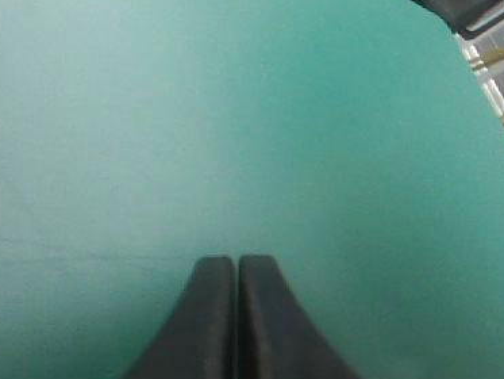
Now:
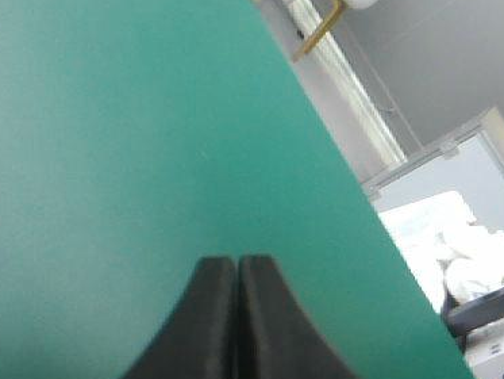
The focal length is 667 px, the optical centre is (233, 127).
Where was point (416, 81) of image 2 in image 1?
out of view
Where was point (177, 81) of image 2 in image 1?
[385, 62]
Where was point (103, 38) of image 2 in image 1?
[328, 10]
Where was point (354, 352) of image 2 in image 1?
out of view
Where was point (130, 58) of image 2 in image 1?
[348, 32]
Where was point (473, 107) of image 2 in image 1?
out of view
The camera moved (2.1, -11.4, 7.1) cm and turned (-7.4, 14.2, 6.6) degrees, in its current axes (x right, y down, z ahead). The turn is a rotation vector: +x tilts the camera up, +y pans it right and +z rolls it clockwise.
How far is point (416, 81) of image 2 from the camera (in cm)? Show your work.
Match in image 1: out of view, so can't triangulate
Depth ≈ 454.5 cm
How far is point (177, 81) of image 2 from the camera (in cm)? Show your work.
Match in image 1: (385, 62)
Lens distortion: small
Corrected for the turn = (385, 62) rotated by (7.4, -14.2, -6.6) degrees = (205, -32)
Parallax in y = -32 - 81 = -113 px
Pixels from centre = -32 - 127 = -159 px
Depth = (focal length · move down - pixels from centre · move ahead) / parallax = (667 · (-11.4) - (-159) · 7.1) / (-113) = (-7603.8 - (-1128.9)) / (-113) = -6474.9 / (-113) = 57.3 cm
